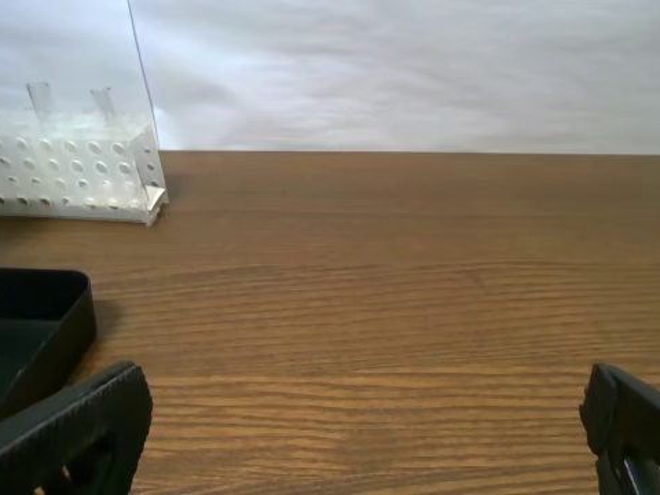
Input: What is the distance between the camera and the rack @ (58, 173) in metres? Answer in JSON.
Output: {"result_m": 0.415}
Input: From the wrist camera, does the rack @ (58, 173) show up left or right of the gripper? Answer in JSON.
Output: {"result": "left"}
